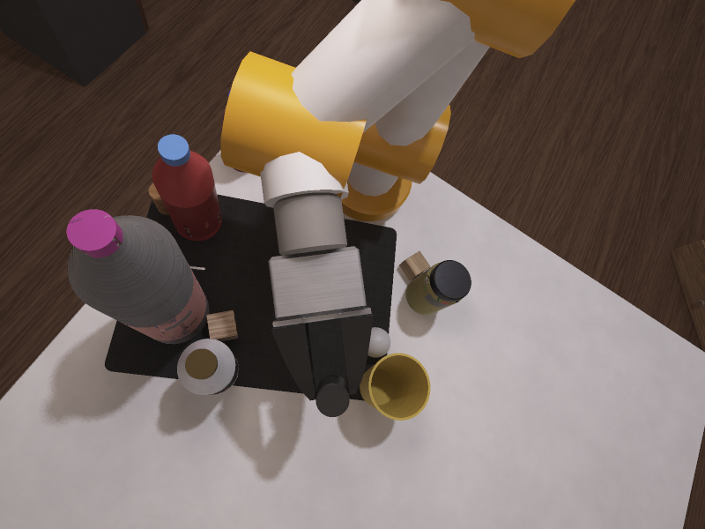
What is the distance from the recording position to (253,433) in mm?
551

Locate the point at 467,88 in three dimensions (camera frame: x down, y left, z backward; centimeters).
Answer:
(-84.4, -55.2, -199.7)

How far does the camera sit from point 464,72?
39.2 cm

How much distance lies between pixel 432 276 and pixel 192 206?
1.035 ft

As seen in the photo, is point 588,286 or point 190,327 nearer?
point 190,327

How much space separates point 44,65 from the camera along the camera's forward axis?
1.574 meters

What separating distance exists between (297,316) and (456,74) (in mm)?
271

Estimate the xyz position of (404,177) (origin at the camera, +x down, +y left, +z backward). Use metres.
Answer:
(-0.117, -0.071, -0.561)

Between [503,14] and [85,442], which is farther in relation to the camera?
[85,442]

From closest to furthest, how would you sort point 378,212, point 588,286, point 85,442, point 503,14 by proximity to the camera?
point 503,14 < point 85,442 < point 378,212 < point 588,286

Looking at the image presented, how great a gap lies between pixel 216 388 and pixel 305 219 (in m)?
0.215

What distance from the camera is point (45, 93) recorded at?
60.81 inches

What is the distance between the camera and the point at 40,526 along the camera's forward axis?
0.475 m

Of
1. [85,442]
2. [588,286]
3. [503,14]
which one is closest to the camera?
[503,14]

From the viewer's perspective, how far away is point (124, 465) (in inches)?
20.06

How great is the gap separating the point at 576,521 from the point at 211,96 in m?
1.760

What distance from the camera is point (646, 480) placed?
651mm

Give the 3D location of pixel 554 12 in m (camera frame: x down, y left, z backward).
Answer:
(-0.178, -0.143, -0.293)

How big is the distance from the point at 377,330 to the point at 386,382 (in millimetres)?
80

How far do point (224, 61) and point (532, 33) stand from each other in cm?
173.0

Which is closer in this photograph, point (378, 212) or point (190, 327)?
point (190, 327)

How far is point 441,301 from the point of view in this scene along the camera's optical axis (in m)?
0.564

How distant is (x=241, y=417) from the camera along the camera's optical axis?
1.814 ft
